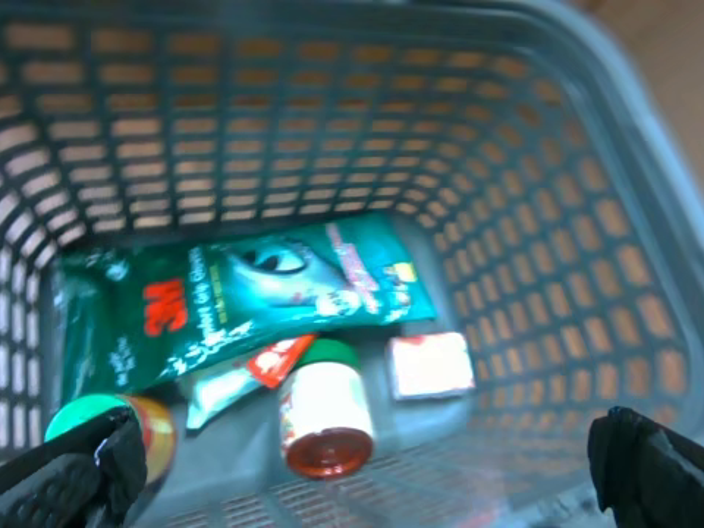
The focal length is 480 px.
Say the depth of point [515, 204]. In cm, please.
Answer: 38.6
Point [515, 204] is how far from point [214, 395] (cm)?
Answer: 28.1
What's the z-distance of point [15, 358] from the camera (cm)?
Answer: 31.9
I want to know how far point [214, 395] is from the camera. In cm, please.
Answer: 36.1
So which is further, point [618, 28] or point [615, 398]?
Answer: point [618, 28]
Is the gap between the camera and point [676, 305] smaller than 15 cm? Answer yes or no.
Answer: No
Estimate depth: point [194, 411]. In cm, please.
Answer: 36.6
